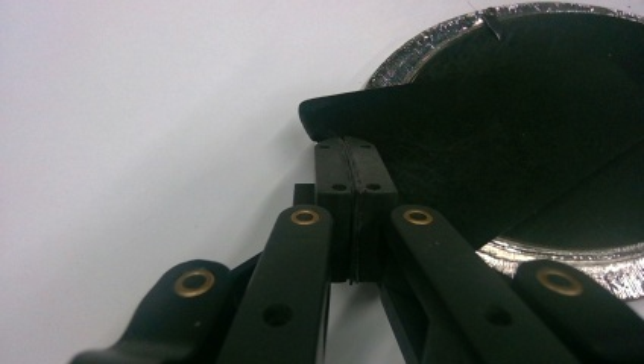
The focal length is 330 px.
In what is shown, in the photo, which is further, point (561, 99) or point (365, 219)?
point (561, 99)

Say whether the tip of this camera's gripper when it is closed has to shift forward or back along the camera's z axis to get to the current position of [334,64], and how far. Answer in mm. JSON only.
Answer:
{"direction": "forward", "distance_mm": 36}

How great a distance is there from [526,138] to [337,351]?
94 mm

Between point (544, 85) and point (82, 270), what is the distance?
172mm

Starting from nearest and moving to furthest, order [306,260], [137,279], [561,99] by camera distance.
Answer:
[306,260] < [137,279] < [561,99]

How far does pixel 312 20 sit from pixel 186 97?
70mm

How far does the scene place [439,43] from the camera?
0.135 m

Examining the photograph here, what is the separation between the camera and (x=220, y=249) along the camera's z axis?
105mm

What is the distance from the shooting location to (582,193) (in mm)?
104

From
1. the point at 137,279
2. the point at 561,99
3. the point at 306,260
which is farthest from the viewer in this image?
the point at 561,99

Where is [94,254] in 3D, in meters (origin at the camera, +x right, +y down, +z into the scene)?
(-0.071, 0.023, 0.103)

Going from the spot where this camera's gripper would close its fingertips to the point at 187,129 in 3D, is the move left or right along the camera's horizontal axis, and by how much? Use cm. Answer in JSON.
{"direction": "left", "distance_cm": 5.6}

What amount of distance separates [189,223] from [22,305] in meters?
0.050

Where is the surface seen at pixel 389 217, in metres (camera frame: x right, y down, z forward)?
(0.016, 0.008, 0.076)

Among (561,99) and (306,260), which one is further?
(561,99)

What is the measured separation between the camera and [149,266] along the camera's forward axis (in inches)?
4.00

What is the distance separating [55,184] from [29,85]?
0.050m

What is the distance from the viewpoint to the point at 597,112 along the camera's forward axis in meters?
0.119

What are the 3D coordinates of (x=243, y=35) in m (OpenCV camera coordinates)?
(-0.035, -0.066, 0.149)

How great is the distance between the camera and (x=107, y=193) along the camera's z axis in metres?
0.112

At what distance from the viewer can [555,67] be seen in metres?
0.129

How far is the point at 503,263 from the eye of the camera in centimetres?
9.5

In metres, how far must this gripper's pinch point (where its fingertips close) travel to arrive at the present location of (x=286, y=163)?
0.022

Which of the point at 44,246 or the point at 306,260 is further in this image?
the point at 44,246

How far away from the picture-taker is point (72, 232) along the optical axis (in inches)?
4.14

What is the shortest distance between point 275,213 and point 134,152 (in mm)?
57

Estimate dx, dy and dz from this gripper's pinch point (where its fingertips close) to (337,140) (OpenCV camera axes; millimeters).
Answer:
(1, -9, 2)
